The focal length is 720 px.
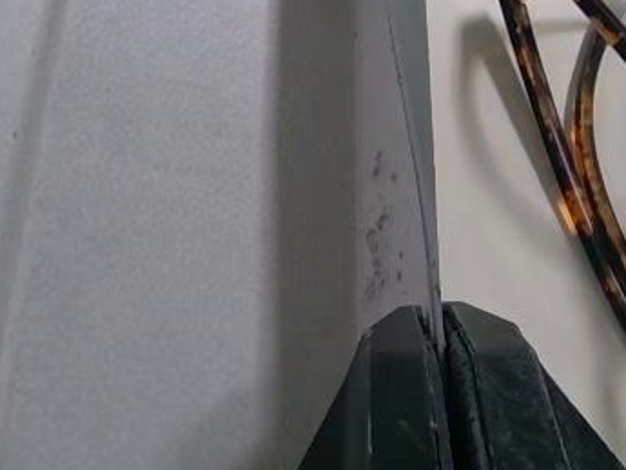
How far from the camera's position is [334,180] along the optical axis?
0.415 ft

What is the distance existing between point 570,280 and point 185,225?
7.2 centimetres

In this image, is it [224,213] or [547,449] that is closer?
[547,449]

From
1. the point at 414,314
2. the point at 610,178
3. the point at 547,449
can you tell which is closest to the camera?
the point at 547,449

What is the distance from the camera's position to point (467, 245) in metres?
0.136

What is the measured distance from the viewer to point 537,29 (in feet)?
0.520

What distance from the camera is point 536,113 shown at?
14.7cm

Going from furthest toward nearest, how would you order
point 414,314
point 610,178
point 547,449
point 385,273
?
1. point 610,178
2. point 385,273
3. point 414,314
4. point 547,449

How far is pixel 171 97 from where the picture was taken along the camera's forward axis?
0.413 feet

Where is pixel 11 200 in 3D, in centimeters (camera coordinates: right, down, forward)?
(-4.5, -0.5, 11.2)

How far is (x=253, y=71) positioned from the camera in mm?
133

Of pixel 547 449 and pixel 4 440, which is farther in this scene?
pixel 4 440

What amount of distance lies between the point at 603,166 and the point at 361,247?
0.060 metres

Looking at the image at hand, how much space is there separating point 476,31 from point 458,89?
0.016m

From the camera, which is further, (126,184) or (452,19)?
(452,19)

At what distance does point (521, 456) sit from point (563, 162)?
0.090 meters

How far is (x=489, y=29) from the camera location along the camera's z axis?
0.158 m

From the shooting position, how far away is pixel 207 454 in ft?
0.323

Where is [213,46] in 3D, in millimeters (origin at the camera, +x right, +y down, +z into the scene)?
(-18, -34, 134)

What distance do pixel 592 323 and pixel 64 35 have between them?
10.7 cm

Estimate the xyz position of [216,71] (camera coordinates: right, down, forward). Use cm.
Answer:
(-1.7, -2.9, 13.1)

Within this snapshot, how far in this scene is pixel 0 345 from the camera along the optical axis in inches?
3.97
